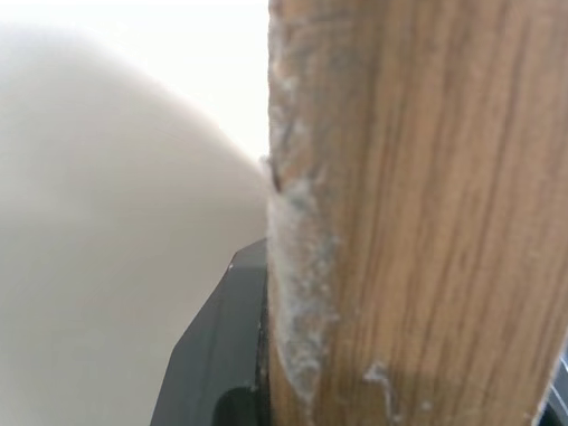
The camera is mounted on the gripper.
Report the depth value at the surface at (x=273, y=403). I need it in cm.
5.8 centimeters
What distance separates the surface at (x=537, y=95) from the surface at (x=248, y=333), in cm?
4.7 centimeters
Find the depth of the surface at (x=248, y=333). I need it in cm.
6.4 centimeters
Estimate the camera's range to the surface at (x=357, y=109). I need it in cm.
4.6 centimeters
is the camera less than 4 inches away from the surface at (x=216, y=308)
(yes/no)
yes
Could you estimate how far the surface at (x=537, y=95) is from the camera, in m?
0.044 meters
